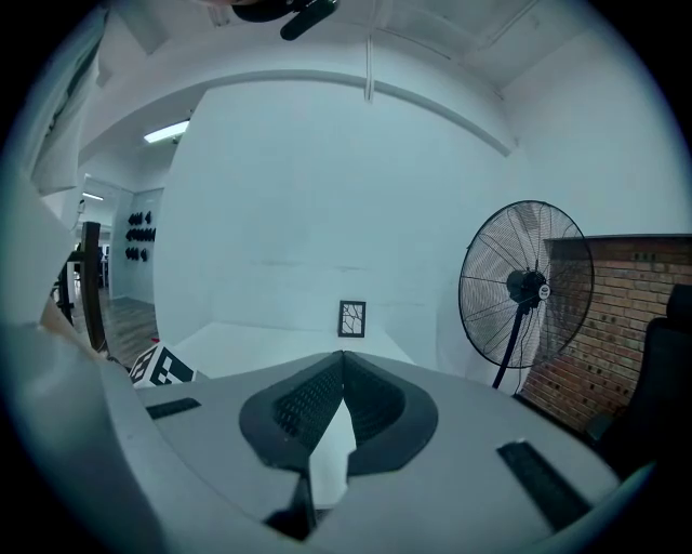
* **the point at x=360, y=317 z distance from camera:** 67.6 cm
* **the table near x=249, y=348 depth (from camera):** 46.8 cm
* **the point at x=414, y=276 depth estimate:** 73.7 cm
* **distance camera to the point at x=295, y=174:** 62.7 cm
